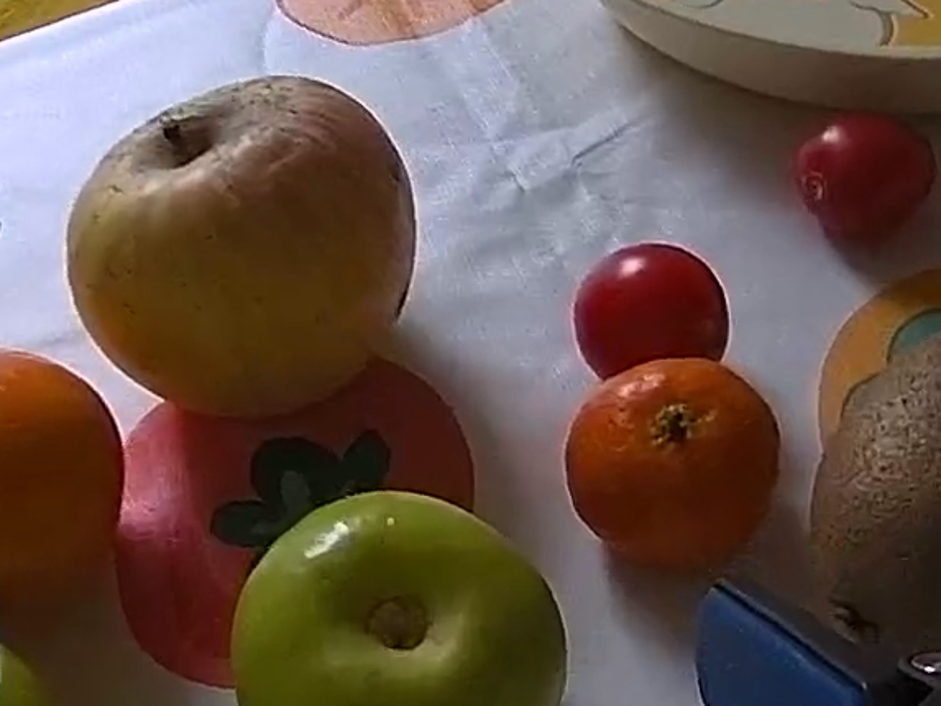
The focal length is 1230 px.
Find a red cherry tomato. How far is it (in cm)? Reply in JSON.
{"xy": [647, 306], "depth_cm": 23.6}
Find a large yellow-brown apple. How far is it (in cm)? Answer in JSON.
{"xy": [242, 242], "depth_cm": 23.1}
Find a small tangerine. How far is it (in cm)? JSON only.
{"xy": [674, 458], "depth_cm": 20.6}
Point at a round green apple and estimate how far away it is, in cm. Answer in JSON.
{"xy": [401, 680], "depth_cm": 16.9}
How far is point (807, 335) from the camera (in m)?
0.254
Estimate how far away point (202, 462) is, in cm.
26.2
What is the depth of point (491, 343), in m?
0.270
